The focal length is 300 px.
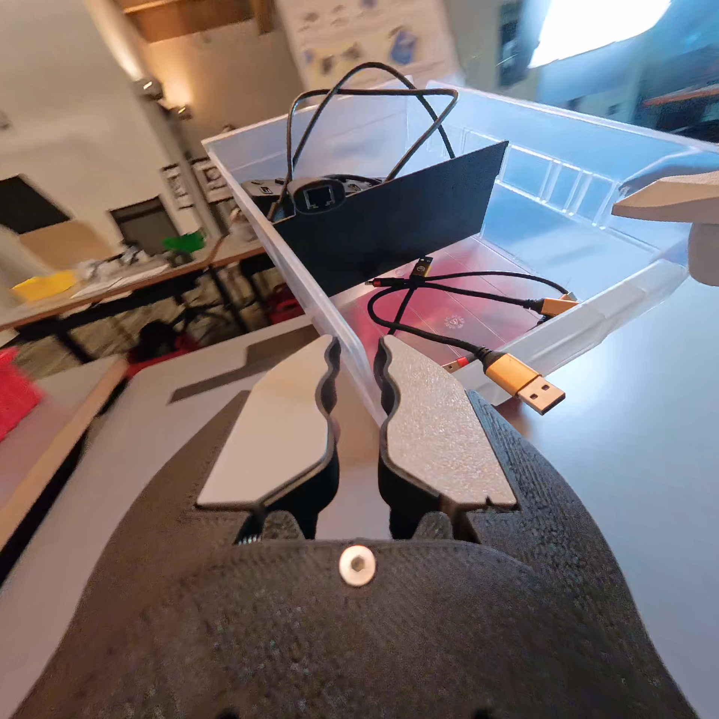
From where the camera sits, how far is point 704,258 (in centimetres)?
15.8

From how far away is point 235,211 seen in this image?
1913mm

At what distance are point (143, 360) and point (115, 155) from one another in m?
3.218

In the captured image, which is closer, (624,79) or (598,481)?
(598,481)

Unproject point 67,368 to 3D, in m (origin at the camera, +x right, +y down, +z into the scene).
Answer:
(-2.715, 0.082, 2.806)

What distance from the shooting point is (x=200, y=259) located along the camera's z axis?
1.635 meters

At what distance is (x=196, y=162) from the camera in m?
2.210

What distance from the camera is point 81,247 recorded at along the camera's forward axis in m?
1.612

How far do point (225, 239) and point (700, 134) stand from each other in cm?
380.4

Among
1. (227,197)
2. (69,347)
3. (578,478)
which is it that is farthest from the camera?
(227,197)

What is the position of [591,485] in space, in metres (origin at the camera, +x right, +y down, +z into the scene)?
(0.221, 0.120, 0.288)

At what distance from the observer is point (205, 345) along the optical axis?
2.511 meters

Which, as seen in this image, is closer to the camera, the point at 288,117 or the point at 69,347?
the point at 288,117

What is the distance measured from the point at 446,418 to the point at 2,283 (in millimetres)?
5839

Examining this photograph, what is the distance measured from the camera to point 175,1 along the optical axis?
14.533 feet

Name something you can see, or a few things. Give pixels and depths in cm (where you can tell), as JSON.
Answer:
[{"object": "black divider", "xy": [389, 225], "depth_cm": 23.2}, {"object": "grey hub", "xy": [317, 194], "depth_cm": 20.3}, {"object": "clear plastic bin", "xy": [564, 163]}]

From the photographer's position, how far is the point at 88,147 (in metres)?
3.432

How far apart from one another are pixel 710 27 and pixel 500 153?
4060mm
